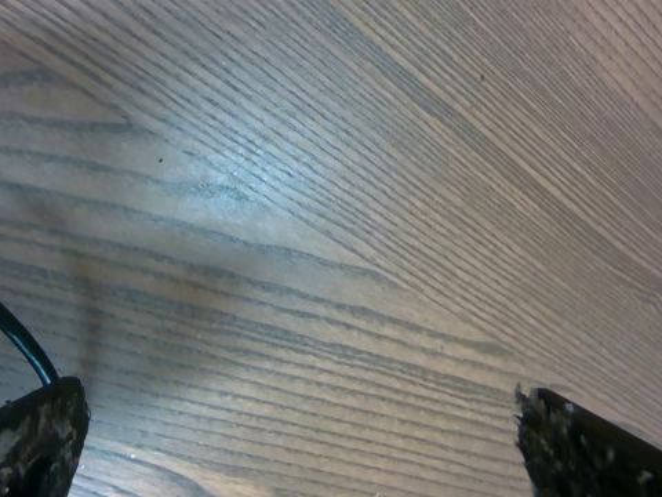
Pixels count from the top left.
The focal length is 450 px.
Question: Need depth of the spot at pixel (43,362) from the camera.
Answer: 16.6 cm.

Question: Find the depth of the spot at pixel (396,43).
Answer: 21.5 cm.

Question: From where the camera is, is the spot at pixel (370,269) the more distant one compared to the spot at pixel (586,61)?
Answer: No.

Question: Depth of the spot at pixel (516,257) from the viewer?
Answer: 26.6 cm.

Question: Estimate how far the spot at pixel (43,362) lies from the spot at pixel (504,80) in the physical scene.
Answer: 25.6 cm.

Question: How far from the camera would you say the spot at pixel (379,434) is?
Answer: 24.3 cm.

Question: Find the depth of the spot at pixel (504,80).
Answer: 24.4 cm.

